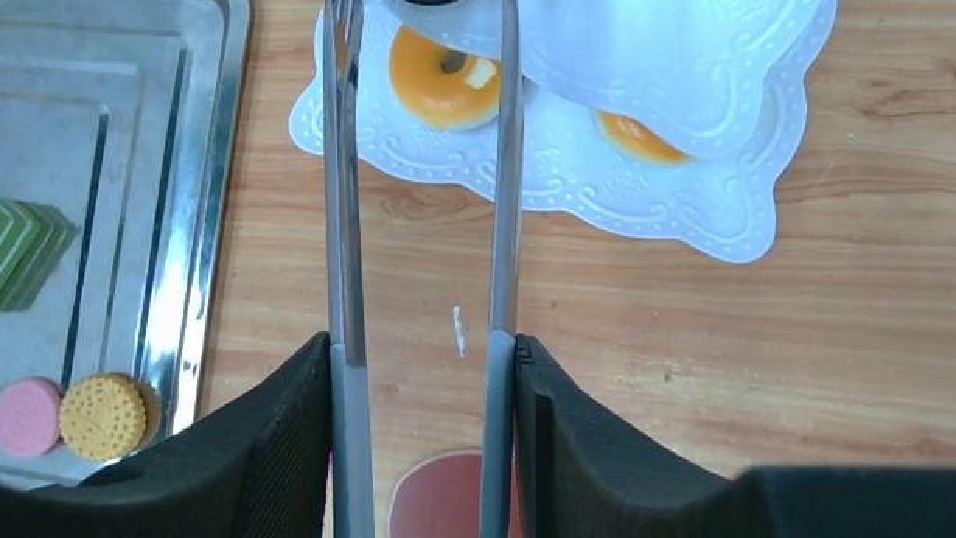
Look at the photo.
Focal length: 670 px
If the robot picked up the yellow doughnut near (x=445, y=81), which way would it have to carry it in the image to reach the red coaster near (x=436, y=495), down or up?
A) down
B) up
A
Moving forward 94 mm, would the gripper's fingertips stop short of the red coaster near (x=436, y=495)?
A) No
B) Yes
A
